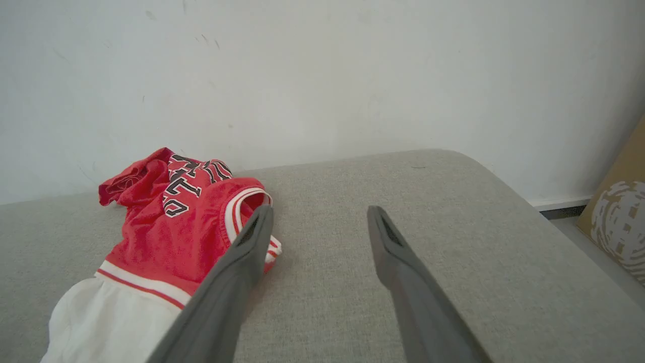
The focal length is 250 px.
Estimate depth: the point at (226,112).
Relative to the camera, the point at (226,112) sits at a depth of 51.1 cm.
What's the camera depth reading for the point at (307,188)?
The camera's distance to the point at (307,188) comes out to 35.8 cm.
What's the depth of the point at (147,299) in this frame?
Seen from the camera, the point at (147,299) lies at a depth of 22.0 cm.
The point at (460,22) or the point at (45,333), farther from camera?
Of the two, the point at (460,22) and the point at (45,333), the farther is the point at (460,22).
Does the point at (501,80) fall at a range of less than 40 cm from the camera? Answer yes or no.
no
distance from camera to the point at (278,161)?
In this image, the depth of the point at (278,161) is roughly 58.0 cm.
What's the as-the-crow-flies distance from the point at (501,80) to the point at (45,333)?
Taking depth into account, the point at (501,80) and the point at (45,333) are 75.4 cm apart.
